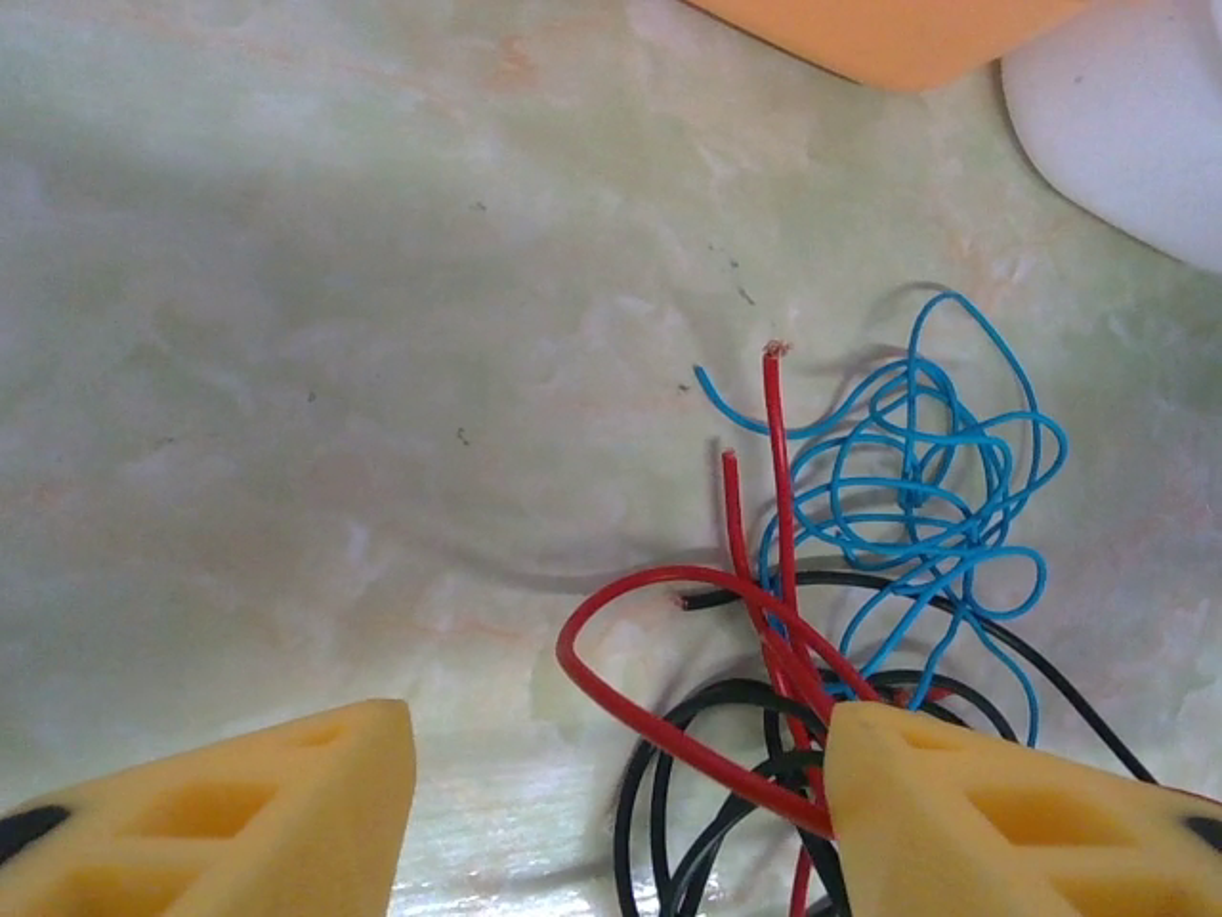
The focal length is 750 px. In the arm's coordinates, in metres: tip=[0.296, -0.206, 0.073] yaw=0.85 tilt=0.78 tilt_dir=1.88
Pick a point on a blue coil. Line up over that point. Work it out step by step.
Blue coil: at (919, 476)
Spot straight below the gripper: (483, 643)
Offset right in the picture: about 0.117 m
Offset up in the picture: about 0.041 m
Picture right, in the arm's axes = (cos(yaw), sin(yaw)) = (cos(0.85), sin(0.85)) = (0.660, 0.751)
Picture up, in the arm's axes = (-sin(yaw), cos(yaw)) = (-0.751, 0.660)
Move = offset right * picture right + offset up * picture up = 0.117 * (0.660, 0.751) + 0.041 * (-0.751, 0.660) = (0.046, 0.115) m
Target = tip + move = (0.296, -0.206) + (0.046, 0.115) = (0.342, -0.091) m
Distance to move = sqrt(0.046^2 + 0.115^2) = 0.124 m
Lined up to begin with (within 0.02 m)? 0.124 >= 0.02, so no
